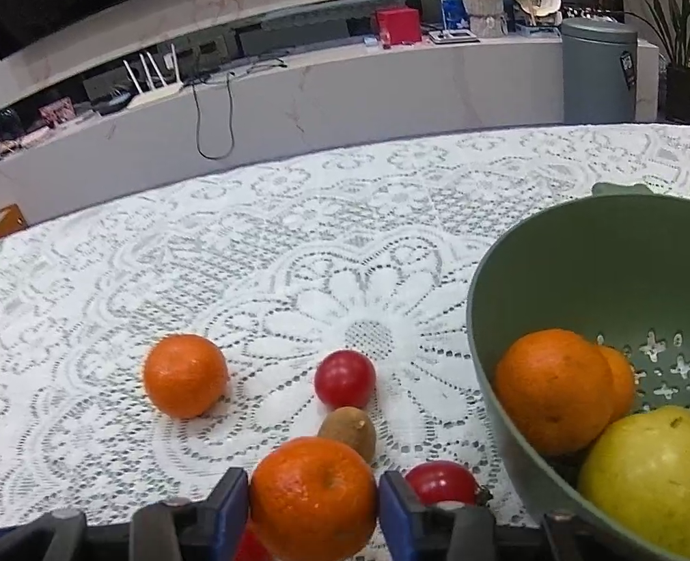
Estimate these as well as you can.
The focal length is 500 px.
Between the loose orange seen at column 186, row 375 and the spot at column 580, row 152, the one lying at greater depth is the spot at column 580, row 152.
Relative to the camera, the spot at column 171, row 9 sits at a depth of 163.7 centimeters.
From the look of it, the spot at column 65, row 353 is 34.1 centimeters from the camera.
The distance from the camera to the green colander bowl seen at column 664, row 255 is 23.1 centimeters.
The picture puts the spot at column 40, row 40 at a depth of 156.7 centimeters.
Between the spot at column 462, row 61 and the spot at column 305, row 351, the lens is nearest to the spot at column 305, row 351.
